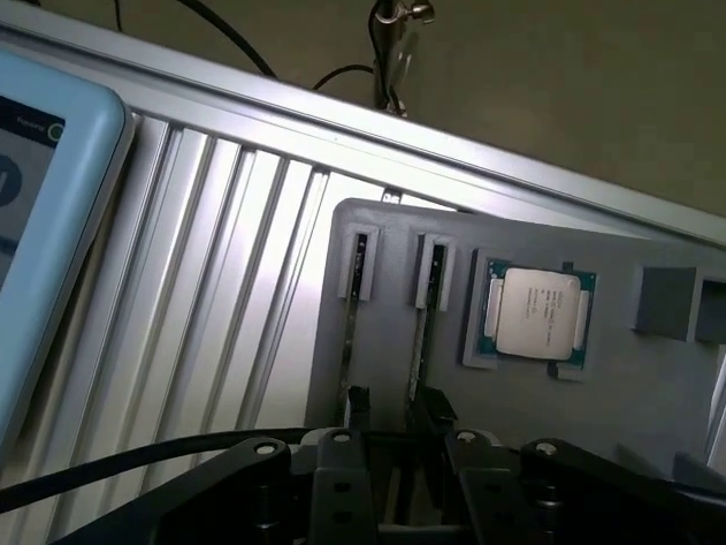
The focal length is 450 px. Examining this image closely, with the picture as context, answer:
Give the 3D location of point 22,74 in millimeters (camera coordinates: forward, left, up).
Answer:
(200, 152, 88)

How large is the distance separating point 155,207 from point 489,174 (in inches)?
7.02

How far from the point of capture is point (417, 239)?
0.23m

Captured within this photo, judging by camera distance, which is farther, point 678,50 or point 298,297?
point 678,50

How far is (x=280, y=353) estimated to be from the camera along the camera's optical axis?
23.9 centimetres

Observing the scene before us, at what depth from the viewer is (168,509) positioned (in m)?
0.08

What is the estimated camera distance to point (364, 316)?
232mm

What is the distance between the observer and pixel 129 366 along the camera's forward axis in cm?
23.9

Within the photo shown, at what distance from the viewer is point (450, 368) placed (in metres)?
0.23

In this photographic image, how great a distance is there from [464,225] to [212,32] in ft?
3.52

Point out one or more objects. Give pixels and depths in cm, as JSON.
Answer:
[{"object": "matte grey holder", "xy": [640, 376], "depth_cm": 23.2}, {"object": "ribbed aluminium counter", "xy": [223, 295], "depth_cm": 23.9}, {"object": "ram", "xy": [418, 337], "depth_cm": 23.0}, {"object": "square silver processor", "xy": [540, 313], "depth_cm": 21.8}]

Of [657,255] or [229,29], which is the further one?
[229,29]

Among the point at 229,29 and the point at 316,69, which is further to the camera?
the point at 316,69

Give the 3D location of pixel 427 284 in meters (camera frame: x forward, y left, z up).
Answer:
(0.213, -0.030, -0.005)

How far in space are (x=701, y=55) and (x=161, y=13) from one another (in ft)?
4.29

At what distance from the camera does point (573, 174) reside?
240 millimetres

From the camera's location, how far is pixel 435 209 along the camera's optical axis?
0.23 metres

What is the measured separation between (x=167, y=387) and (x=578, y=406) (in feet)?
0.70
